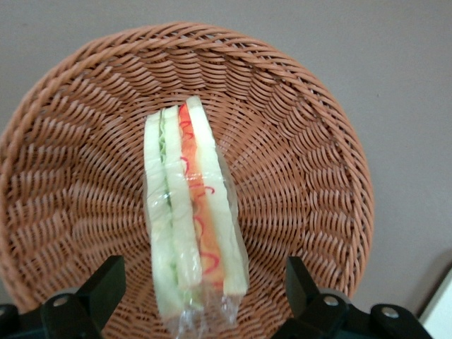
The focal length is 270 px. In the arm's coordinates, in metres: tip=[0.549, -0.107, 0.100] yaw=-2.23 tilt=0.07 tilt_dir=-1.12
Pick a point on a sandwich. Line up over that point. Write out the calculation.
Sandwich: pixel (191, 219)
Going straight down, the gripper lands at: (207, 260)
Gap right in the image ≈ -0.009 m
Gap up in the image ≈ 0.025 m
Image right, in the arm's axes = (cos(yaw), sin(yaw)) = (cos(-2.23), sin(-2.23)) = (-0.612, -0.790)
Image up, in the arm's axes = (-sin(yaw), cos(yaw)) = (0.790, -0.612)
Move = gap right · image right + gap up · image up = -0.009 · (-0.612, -0.790) + 0.025 · (0.790, -0.612) = (0.025, -0.008) m
New position = tip + move = (0.549, -0.107) + (0.025, -0.008) = (0.574, -0.115) m
Length of the move = √(0.025² + (-0.008)²) = 0.026 m
Lined up already (within 0.02 m)? 0.026 ≥ 0.02, so no
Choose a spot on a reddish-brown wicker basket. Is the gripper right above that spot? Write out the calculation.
Reddish-brown wicker basket: pixel (304, 148)
Going straight down, the gripper lands at: (207, 260)
Gap right in the image ≈ 0.081 m
Gap up in the image ≈ 0.064 m
Image right, in the arm's axes = (cos(yaw), sin(yaw)) = (cos(-2.23), sin(-2.23)) = (-0.612, -0.790)
Image up, in the arm's axes = (-sin(yaw), cos(yaw)) = (0.790, -0.612)
Move = gap right · image right + gap up · image up = 0.081 · (-0.612, -0.790) + 0.064 · (0.790, -0.612) = (0.001, -0.103) m
New position = tip + move = (0.549, -0.107) + (0.001, -0.103) = (0.550, -0.210) m
Length of the move = √(0.001² + (-0.103)²) = 0.103 m
Lined up (within 0.02 m)? 0.103 ≥ 0.02, so no
